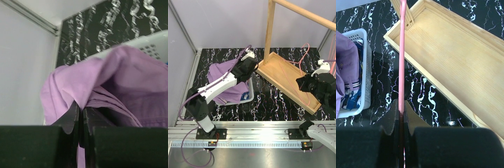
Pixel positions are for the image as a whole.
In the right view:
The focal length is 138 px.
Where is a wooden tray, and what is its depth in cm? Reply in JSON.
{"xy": [454, 60], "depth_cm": 48.7}
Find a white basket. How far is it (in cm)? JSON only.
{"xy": [368, 63], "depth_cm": 53.3}
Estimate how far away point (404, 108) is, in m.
0.114
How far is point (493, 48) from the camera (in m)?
0.444
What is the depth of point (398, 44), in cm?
58.8
